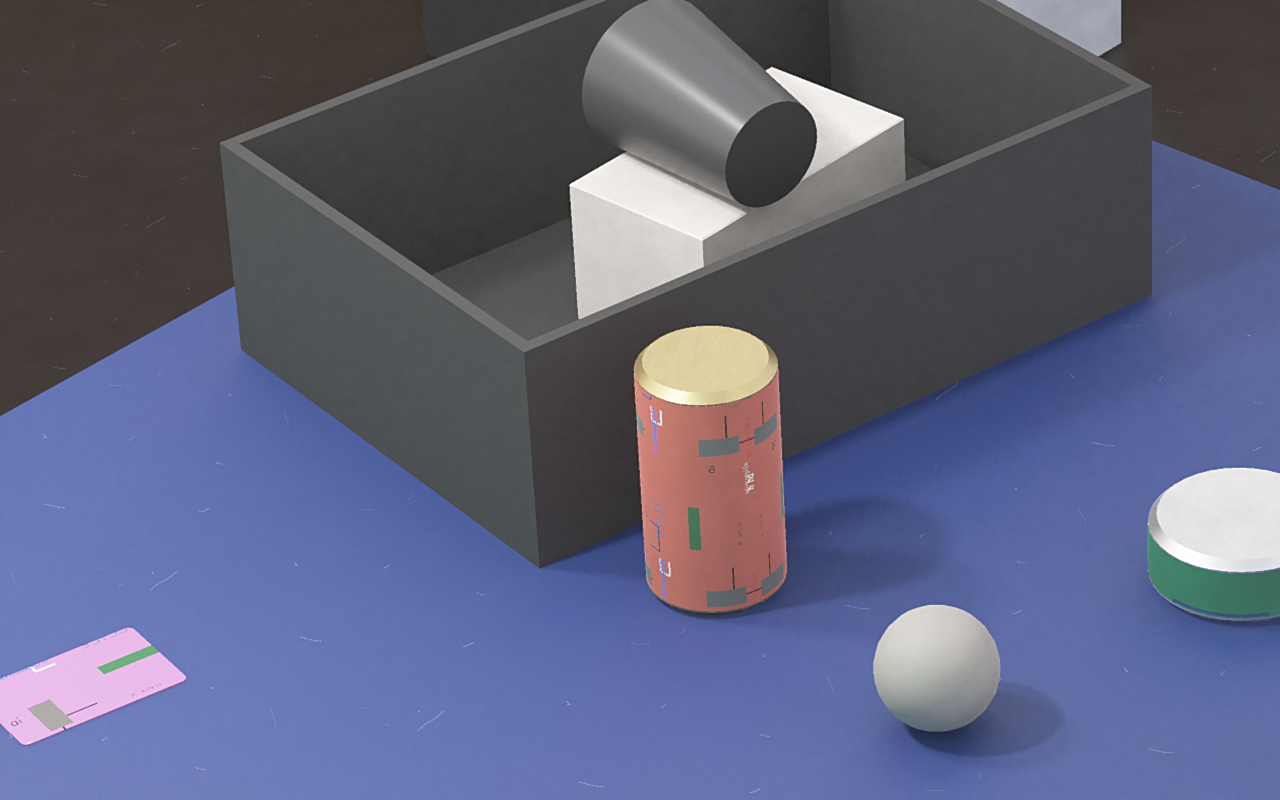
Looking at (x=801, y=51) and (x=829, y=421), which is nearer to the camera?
(x=829, y=421)

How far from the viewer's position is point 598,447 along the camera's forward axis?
2599mm

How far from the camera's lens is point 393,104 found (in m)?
2.774

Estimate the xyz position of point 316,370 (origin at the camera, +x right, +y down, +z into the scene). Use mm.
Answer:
(-160, -15, 2728)

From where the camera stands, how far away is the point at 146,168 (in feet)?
13.831

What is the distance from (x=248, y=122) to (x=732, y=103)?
1619 mm

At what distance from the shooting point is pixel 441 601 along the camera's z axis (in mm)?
2589

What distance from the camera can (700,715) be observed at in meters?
2.501

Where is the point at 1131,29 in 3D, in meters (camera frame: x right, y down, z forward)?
(0.384, -0.290, 4.324)

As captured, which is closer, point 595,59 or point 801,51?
point 595,59

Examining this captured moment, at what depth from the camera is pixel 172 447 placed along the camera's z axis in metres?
2.715

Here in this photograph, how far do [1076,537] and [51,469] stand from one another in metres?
0.504

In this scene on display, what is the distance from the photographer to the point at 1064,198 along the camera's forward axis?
107.16 inches

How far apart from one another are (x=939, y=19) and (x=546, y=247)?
23.4 cm

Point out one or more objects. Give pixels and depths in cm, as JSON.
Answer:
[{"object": "ball", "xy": [936, 668], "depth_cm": 244.5}, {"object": "card", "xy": [83, 685], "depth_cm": 254.4}]

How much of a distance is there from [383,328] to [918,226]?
0.262m

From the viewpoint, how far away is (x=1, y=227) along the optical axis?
415.1cm
